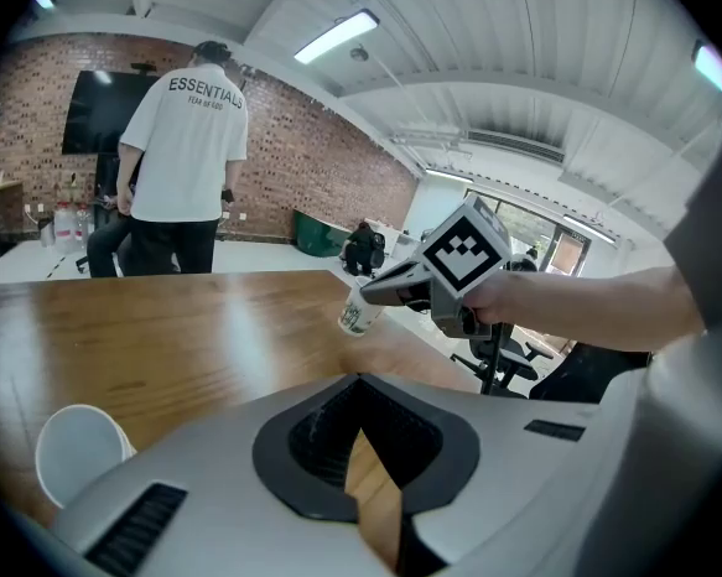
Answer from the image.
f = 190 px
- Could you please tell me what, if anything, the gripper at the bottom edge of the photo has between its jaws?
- The gripper at the bottom edge has nothing between its jaws.
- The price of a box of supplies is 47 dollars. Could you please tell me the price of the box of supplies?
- 47 dollars
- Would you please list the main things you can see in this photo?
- In view are a wooden table, white cups, two grippers, a person in a white T-shirt, a dark screen, a brick wall, a green bin-like object and office chairs.
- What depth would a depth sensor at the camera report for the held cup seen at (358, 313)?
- 11.8 inches
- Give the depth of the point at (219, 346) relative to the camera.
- 10.0 inches
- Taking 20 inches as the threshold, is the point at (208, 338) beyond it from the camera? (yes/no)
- no
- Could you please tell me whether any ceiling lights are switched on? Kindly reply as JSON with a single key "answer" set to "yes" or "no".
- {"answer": "yes"}
